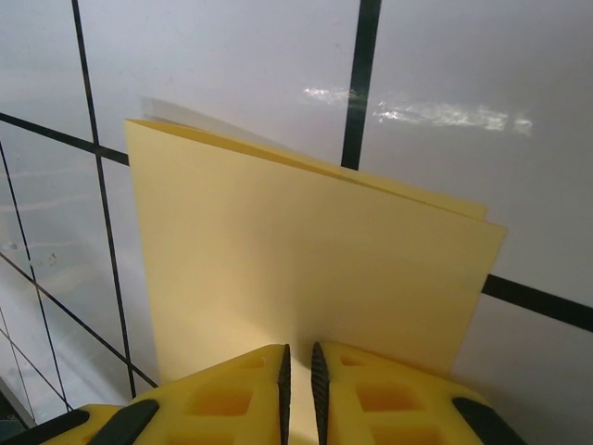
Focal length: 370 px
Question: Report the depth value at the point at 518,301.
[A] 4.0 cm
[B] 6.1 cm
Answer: B

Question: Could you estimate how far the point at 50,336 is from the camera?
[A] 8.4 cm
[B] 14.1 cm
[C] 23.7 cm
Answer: C

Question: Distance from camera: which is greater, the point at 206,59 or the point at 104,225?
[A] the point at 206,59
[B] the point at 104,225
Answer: B

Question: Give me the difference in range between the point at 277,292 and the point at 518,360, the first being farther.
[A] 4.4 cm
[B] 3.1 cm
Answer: B

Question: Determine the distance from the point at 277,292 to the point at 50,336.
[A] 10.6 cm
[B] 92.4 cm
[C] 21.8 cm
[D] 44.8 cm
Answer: C

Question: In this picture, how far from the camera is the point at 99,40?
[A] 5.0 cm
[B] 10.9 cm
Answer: B

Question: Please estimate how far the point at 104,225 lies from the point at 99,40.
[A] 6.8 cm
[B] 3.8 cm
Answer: A

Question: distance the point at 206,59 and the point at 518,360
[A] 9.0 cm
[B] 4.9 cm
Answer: A

